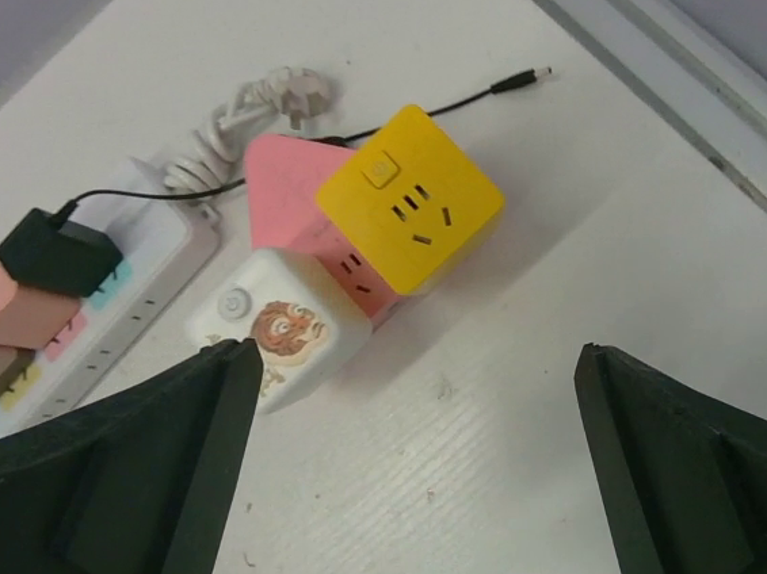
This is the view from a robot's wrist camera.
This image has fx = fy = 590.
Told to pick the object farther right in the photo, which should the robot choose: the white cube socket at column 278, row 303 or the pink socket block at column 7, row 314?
the white cube socket
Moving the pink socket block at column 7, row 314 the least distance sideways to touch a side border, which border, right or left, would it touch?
left
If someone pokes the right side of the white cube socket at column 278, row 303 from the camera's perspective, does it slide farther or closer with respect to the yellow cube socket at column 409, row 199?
farther
